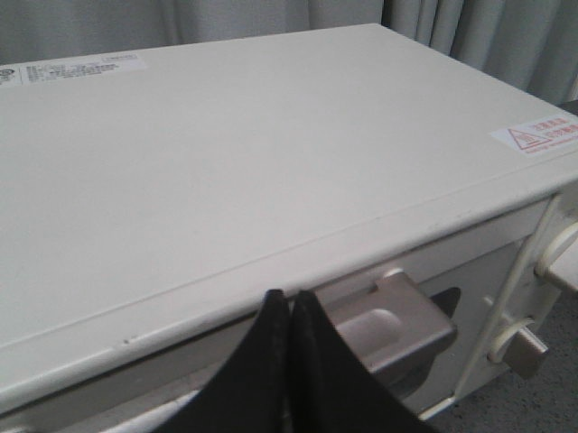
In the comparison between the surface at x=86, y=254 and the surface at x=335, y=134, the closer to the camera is the surface at x=86, y=254.
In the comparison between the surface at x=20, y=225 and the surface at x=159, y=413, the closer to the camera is the surface at x=159, y=413.
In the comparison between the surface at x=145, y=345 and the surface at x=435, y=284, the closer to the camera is the surface at x=145, y=345.
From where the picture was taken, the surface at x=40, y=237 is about 138 millimeters away.
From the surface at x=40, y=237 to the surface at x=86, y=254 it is 18 millimeters.
